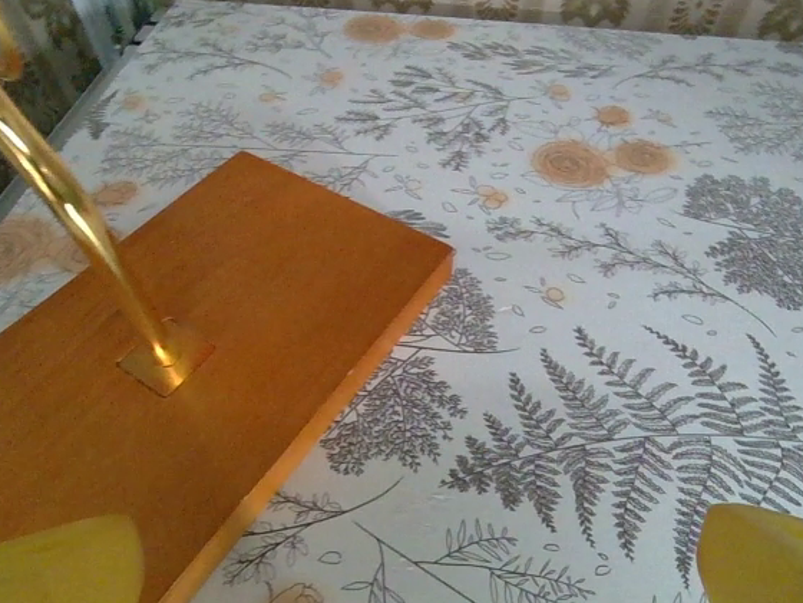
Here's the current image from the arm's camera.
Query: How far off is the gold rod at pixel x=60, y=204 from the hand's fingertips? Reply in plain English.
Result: The gold rod at pixel x=60, y=204 is located 12.4 cm from the end effector's fingertips.
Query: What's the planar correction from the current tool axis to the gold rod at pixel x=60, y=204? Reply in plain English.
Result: The alignment correction needed for the gold rod at pixel x=60, y=204 in the tool frame is 9.2 cm to the left and 3.9 cm up.
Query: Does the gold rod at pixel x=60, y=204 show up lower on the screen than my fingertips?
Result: No.
